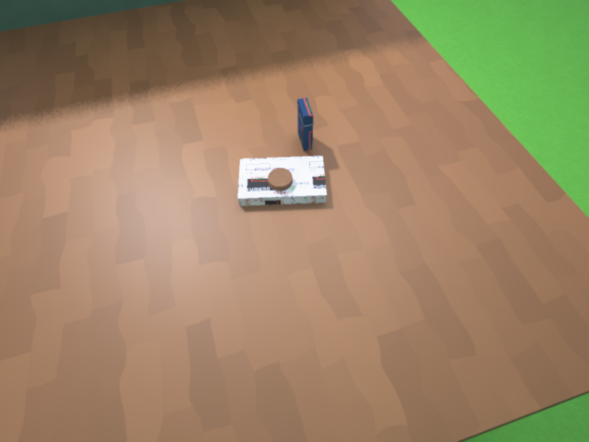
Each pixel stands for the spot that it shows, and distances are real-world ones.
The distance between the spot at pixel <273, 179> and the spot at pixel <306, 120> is 9.4 cm.
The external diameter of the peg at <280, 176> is 3.3 cm.
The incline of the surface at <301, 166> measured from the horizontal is 0°.
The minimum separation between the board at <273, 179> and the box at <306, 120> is 2.6 cm.
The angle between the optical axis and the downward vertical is 33°.
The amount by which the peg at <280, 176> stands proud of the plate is 1.0 cm.
